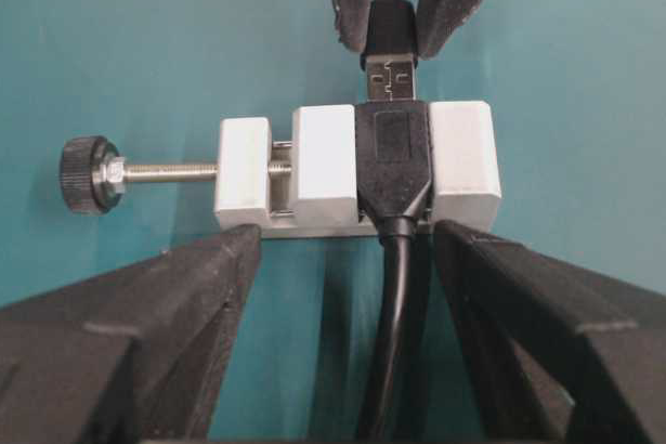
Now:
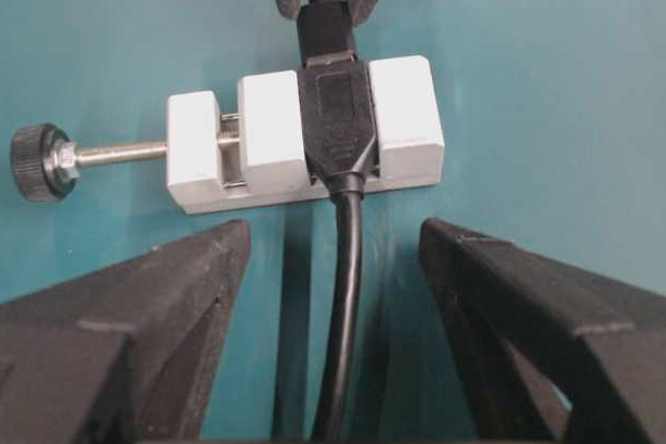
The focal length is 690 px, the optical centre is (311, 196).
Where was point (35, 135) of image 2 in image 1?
[86, 148]
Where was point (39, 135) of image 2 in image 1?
[90, 148]
